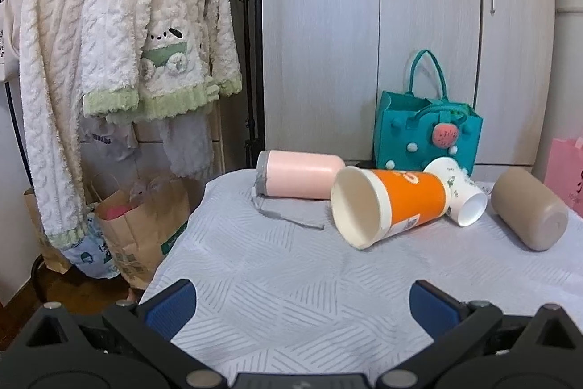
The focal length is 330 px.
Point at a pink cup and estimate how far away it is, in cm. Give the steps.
Position in the image: (284, 173)
Edge pixels: (298, 198), (301, 152)
Size in pixels = √((301 − 298)² + (198 − 152)²) = 46 px
True size ≈ 6.3 cm
Depth = focal length × true size / size in pixels = 330 × 6.3 / 46 = 45.2 cm
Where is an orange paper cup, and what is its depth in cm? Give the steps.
Position in the image: (375, 204)
Edge pixels: (376, 170), (402, 231)
Size in pixels = √((402 − 376)² + (231 − 170)²) = 66 px
True size ≈ 7.3 cm
Depth = focal length × true size / size in pixels = 330 × 7.3 / 66 = 36.5 cm
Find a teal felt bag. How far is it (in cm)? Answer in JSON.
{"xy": [415, 131], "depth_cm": 84.7}
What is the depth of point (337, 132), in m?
1.056
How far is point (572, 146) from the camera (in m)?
0.791
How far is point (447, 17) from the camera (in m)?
0.865
